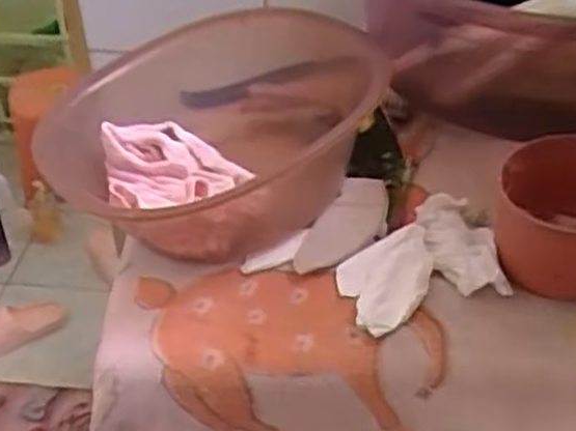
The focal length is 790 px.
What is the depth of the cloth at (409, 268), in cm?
60.6
